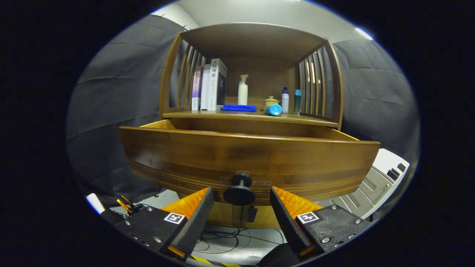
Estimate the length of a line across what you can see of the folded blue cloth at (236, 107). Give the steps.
Actual size ≈ 13.8 cm
Edges: (222, 107), (256, 108)
Size in pixels = sqrt((256 - 222)^2 + (108 - 107)^2) = 34 px
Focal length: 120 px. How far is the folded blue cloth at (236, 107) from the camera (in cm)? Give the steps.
Distance = focal length * actual size / size in pixels = 120 * 13.8 / 34 = 48.7 cm
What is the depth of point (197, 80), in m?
0.440
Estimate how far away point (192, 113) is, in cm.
29.9
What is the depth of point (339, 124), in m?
0.256
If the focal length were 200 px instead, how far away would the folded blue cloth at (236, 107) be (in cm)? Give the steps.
Distance = focal length * actual size / size in pixels = 200 * 13.8 / 34 = 81.2 cm
